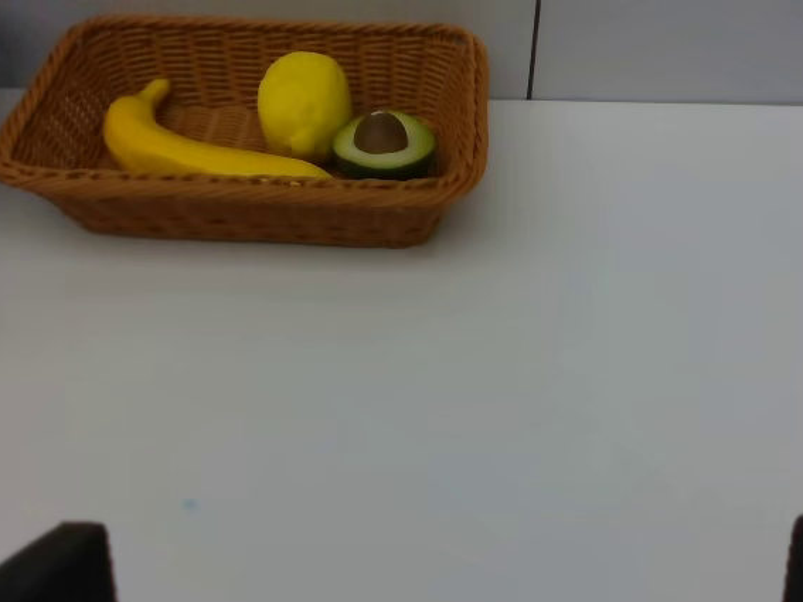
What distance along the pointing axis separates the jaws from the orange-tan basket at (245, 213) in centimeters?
40.8 centimetres.
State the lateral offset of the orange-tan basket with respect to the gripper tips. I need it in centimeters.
11.1 centimetres left.
